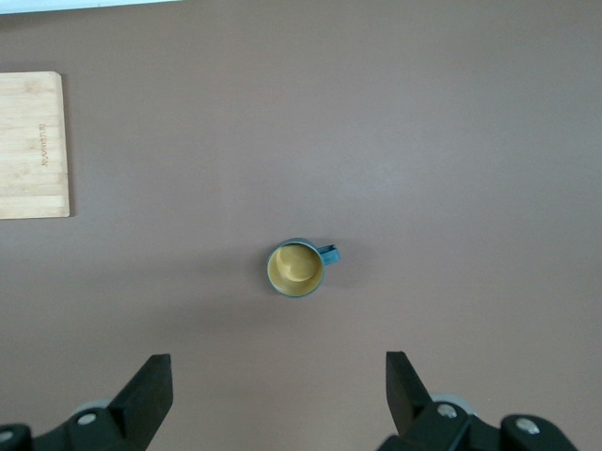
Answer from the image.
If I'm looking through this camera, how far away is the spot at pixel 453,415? 10.1 cm
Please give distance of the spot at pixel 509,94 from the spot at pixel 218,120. 47.8 cm
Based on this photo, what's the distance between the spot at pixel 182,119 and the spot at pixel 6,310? 45.5 cm
